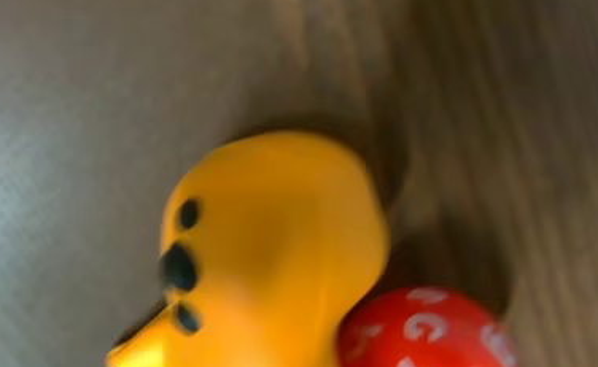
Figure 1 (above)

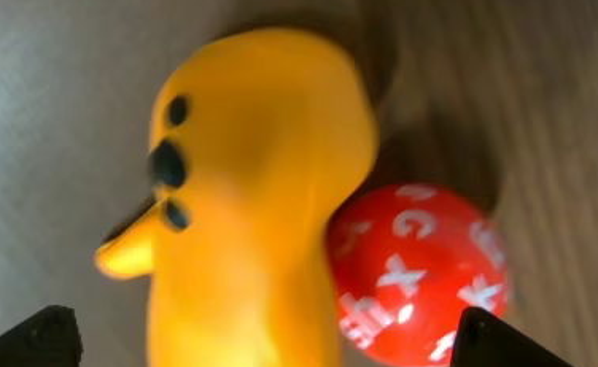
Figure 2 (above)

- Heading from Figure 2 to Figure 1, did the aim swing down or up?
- Up
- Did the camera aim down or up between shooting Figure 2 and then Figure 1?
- Up
